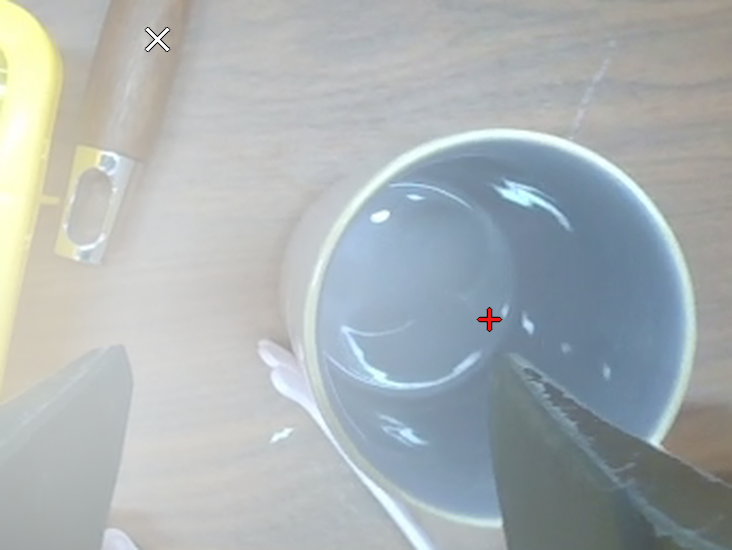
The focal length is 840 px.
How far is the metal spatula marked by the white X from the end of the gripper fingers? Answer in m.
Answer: 0.149 metres.
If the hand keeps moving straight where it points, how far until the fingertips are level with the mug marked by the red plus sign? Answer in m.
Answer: 0.089 metres.
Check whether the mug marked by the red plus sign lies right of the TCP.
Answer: Yes.
